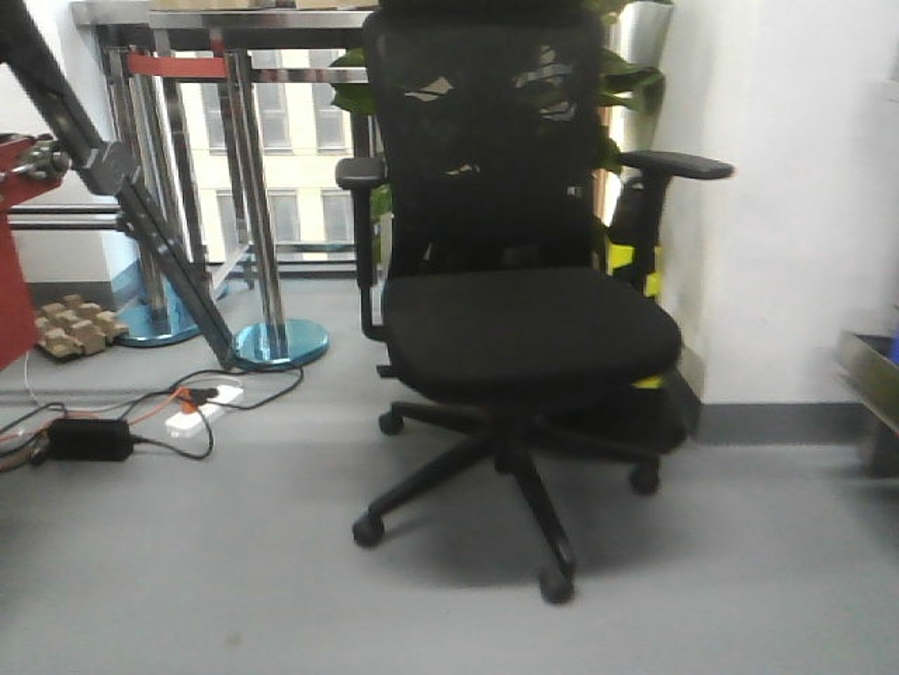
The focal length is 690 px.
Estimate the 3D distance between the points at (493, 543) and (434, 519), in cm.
13.9
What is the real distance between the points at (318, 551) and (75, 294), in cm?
155.6
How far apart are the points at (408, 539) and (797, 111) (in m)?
1.16
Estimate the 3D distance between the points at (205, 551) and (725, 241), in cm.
125.7
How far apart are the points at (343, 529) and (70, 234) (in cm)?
160.1
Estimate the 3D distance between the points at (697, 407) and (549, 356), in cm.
66.6
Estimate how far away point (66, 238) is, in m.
2.36
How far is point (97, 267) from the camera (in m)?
2.39
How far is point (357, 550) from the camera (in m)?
1.36
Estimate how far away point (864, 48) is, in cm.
134.7
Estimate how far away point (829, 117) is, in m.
1.39
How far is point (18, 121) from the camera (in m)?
2.25
